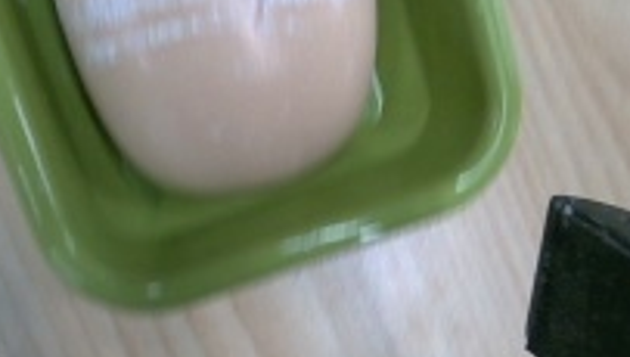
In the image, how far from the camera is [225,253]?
114mm

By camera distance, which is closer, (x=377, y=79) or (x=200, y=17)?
(x=200, y=17)

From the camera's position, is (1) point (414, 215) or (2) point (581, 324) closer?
(2) point (581, 324)

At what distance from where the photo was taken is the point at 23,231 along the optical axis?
0.474 feet

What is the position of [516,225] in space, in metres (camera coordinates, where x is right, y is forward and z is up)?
(0.049, 0.175, -0.012)

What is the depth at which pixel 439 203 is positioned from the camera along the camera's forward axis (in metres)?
0.122

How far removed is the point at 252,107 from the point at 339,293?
6.7cm

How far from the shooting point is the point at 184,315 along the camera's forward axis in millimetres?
156

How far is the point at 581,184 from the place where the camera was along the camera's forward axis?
6.98 inches

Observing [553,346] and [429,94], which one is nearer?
[553,346]

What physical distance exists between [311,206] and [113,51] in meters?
0.044

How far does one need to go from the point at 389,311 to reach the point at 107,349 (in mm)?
69

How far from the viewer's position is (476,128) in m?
0.124

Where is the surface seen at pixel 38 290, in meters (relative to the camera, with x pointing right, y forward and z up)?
(-0.064, 0.147, -0.026)

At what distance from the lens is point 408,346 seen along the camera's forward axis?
17.2 centimetres

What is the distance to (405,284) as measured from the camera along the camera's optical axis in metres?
0.169

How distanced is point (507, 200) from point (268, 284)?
62 mm
